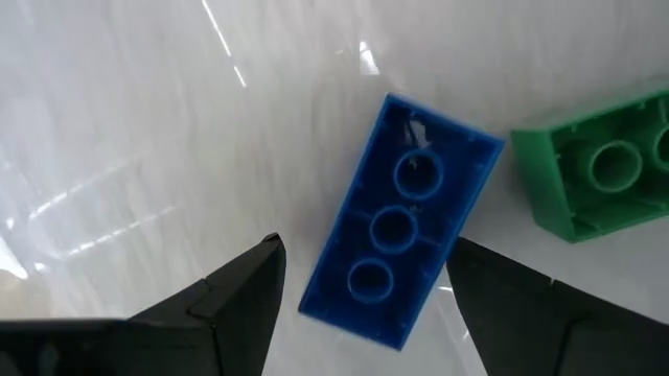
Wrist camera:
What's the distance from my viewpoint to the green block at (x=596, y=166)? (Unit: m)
0.089m

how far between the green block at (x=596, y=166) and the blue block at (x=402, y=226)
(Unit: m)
0.053m

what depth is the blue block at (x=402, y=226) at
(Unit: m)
0.094m

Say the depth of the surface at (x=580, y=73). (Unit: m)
0.101m

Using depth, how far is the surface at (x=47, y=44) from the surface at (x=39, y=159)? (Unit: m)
0.037m

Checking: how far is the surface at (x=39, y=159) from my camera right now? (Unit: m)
0.112m

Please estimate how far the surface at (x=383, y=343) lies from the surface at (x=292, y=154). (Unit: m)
0.063m

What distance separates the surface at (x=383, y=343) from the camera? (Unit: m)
0.096m

